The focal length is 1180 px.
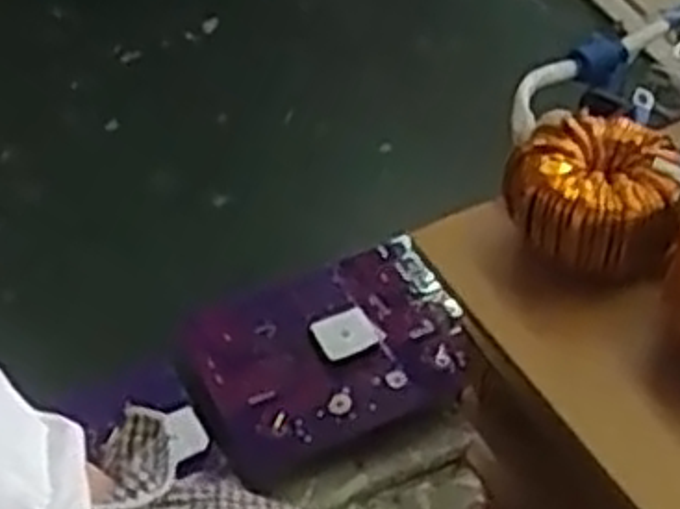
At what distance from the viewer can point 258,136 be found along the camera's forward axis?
89.3 centimetres

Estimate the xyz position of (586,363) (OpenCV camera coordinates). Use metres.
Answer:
(0.083, 0.037, 0.387)

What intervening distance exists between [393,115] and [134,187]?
190mm

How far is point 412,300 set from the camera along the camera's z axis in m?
0.682

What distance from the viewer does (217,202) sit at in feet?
2.793

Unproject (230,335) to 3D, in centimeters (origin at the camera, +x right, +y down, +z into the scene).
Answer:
(-6.0, 4.8, 70.0)

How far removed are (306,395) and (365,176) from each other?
9.01 inches

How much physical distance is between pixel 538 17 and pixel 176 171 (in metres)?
0.322

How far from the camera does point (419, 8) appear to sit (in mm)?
986

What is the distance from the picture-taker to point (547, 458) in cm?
45.4

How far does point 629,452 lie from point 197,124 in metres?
0.607

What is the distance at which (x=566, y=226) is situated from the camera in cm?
40.3

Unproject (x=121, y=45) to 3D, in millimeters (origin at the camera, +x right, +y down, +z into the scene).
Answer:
(-167, -164, 988)

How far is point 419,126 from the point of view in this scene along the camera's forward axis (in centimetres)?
87.1

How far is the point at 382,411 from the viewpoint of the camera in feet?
2.206

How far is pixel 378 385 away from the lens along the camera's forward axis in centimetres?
67.8
